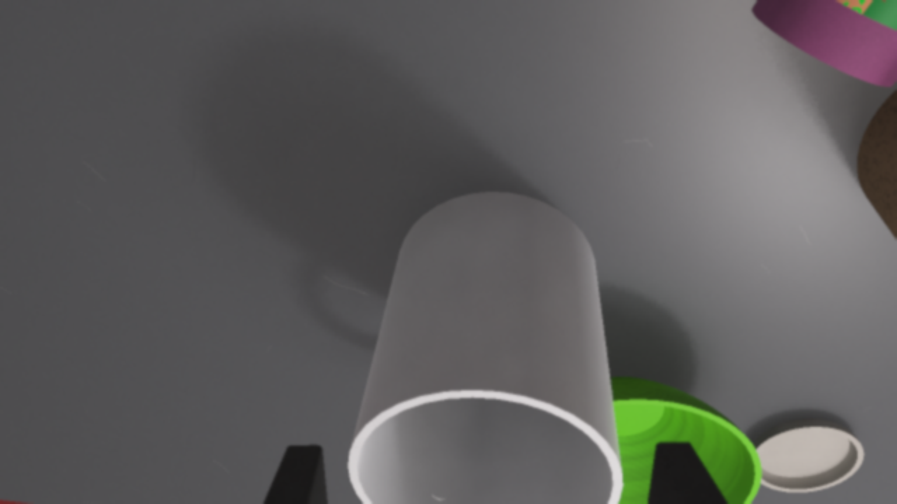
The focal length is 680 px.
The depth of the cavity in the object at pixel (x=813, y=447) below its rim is 0.006 m.
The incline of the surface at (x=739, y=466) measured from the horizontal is 61°.
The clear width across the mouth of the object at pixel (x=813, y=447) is 0.050 m.
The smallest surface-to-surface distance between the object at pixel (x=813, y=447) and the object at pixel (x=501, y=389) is 0.126 m.
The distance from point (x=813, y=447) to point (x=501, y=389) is 0.248 m.
